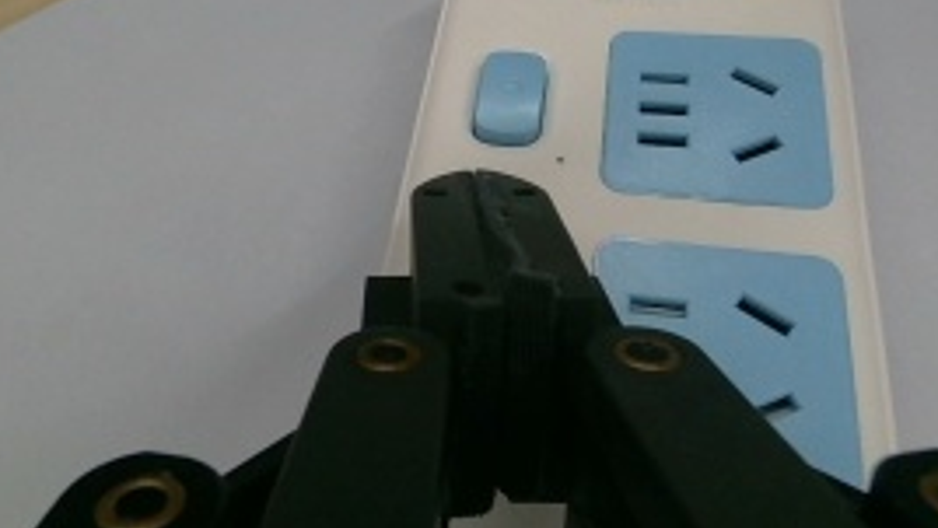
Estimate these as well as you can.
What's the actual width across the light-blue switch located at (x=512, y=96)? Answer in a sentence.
The real-world width of the light-blue switch located at (x=512, y=96) is close to 12 mm.
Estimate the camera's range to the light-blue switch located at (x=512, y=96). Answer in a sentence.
From the lens, the light-blue switch located at (x=512, y=96) is about 129 mm away.
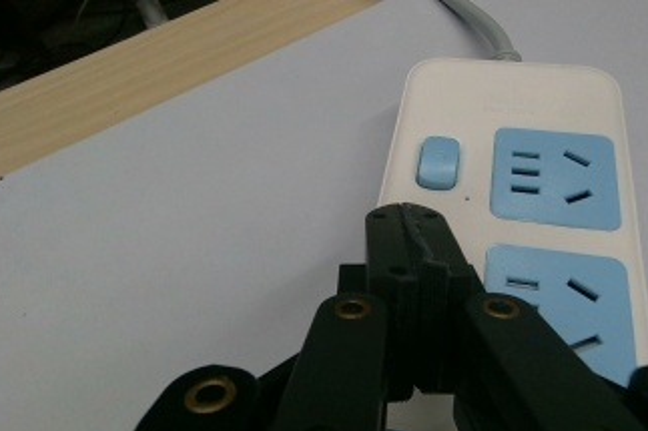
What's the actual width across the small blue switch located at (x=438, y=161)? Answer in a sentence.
The real-world width of the small blue switch located at (x=438, y=161) is close to 12 mm.
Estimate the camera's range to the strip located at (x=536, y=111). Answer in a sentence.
From the lens, the strip located at (x=536, y=111) is about 139 mm away.
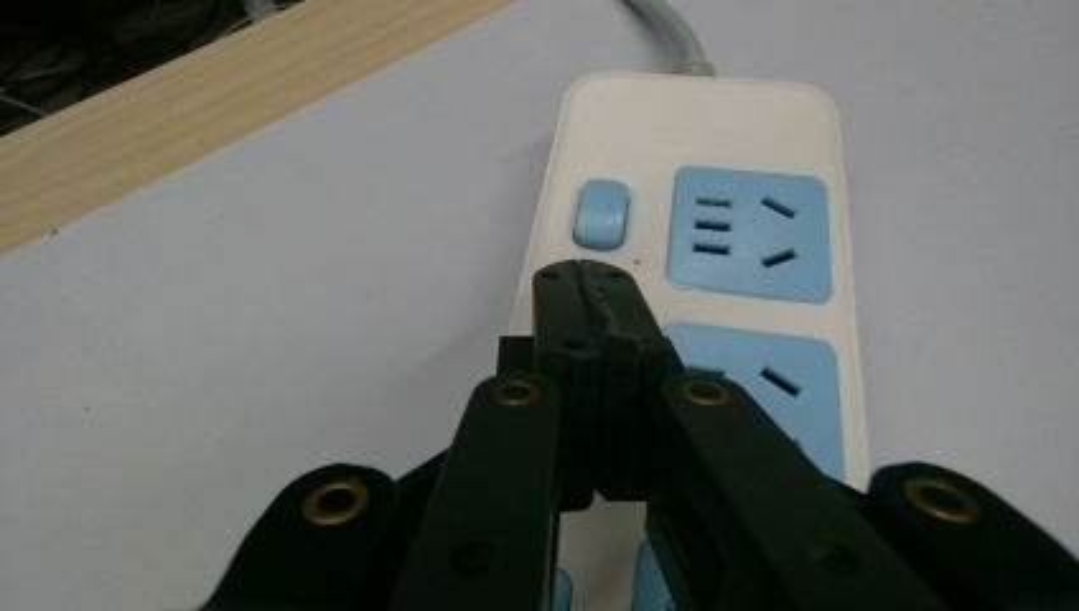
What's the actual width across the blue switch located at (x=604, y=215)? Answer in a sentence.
The real-world width of the blue switch located at (x=604, y=215) is close to 12 mm.
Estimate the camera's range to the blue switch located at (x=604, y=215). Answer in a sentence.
From the lens, the blue switch located at (x=604, y=215) is about 128 mm away.
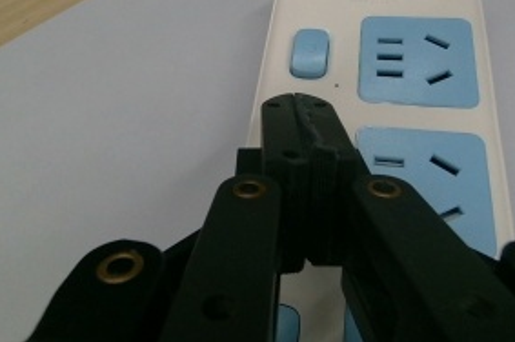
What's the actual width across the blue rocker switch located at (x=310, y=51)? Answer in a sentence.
The real-world width of the blue rocker switch located at (x=310, y=51) is close to 12 mm.
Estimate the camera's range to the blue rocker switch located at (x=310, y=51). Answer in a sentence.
From the lens, the blue rocker switch located at (x=310, y=51) is about 128 mm away.
